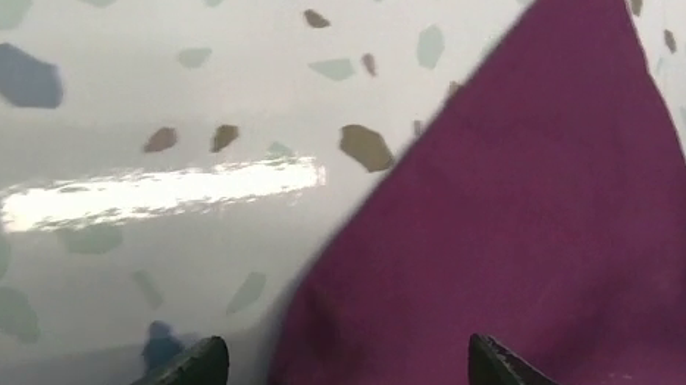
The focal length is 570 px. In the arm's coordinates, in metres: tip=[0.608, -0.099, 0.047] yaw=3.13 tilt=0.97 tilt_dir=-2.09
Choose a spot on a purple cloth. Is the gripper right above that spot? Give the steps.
Purple cloth: at (545, 222)
Spot straight below the gripper: (306, 331)
Error right in the picture ≈ 0.107 m
Error up in the picture ≈ 0.032 m
Picture right, in the arm's axes = (cos(yaw), sin(yaw)) = (cos(3.13), sin(3.13)) = (-1.000, 0.012)
Picture up, in the arm's axes = (-sin(yaw), cos(yaw)) = (-0.012, -1.000)
Move = error right × picture right + error up × picture up = 0.107 × (-1.000, 0.012) + 0.032 × (-0.012, -1.000) = (-0.107, -0.031) m
Target = tip + move = (0.608, -0.099) + (-0.107, -0.031) = (0.501, -0.130) m
Distance to move = √((-0.107)² + (-0.031)²) = 0.111 m
Lined up (within 0.02 m)? 0.111 ≥ 0.02, so no
